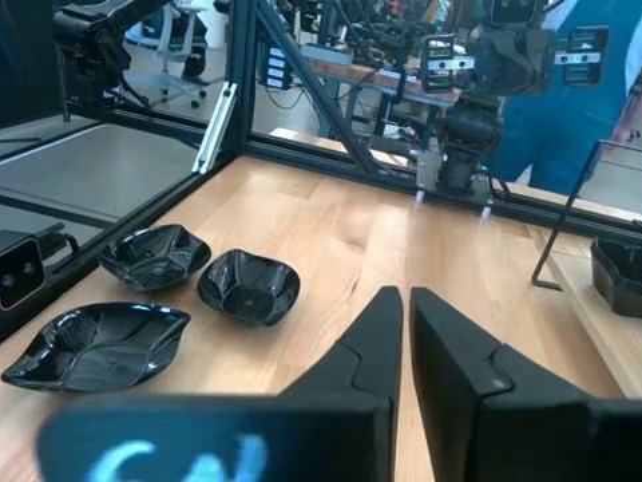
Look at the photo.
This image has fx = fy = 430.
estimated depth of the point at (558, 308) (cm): 47
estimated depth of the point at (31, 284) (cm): 34
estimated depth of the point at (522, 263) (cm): 55
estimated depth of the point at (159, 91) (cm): 325
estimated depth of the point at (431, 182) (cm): 67
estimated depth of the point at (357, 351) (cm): 7
